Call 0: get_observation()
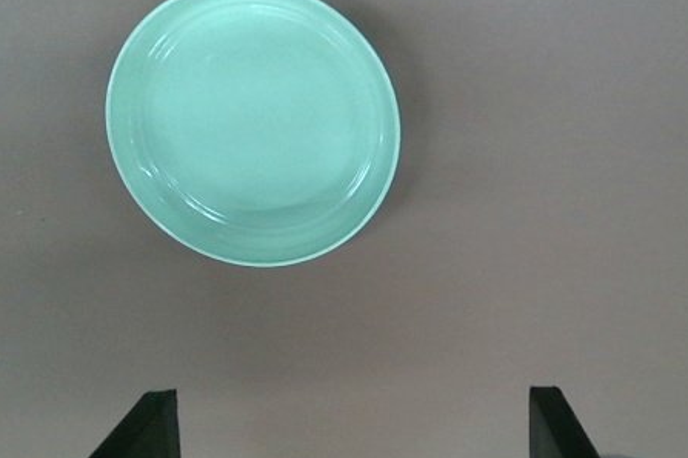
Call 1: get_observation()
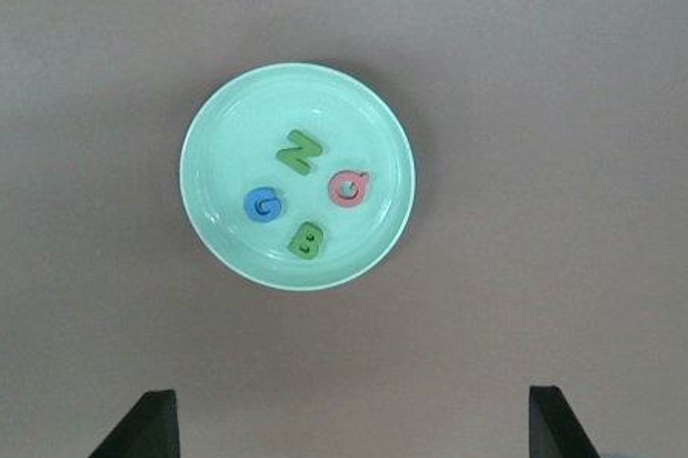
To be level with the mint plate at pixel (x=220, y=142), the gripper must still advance 36 centimeters.
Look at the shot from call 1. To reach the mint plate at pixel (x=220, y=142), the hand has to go left.
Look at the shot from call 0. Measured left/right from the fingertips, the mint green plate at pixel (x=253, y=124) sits 9 centimeters to the left.
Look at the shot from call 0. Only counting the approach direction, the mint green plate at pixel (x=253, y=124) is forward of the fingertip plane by 27 centimeters.
